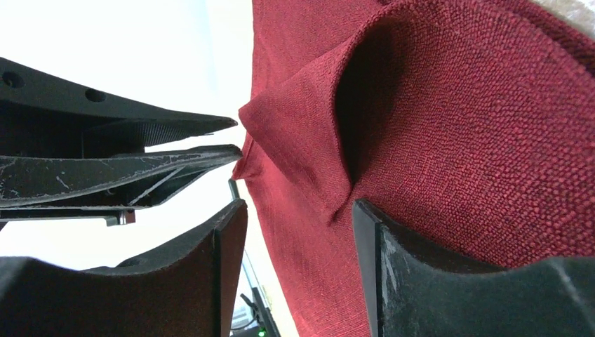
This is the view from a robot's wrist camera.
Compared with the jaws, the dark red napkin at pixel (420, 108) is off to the right.
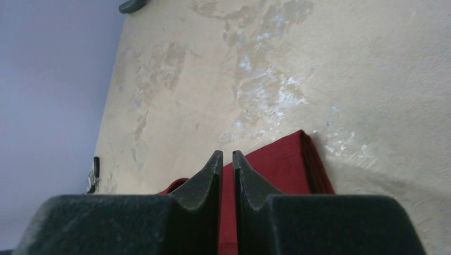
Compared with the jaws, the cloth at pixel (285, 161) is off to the right.
